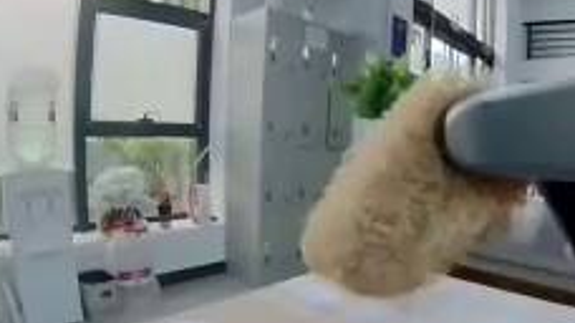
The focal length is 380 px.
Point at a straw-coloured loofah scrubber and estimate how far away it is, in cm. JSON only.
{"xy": [399, 218], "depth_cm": 12.6}
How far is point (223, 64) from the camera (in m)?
2.607
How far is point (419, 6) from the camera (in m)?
4.816
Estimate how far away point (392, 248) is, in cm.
12.7
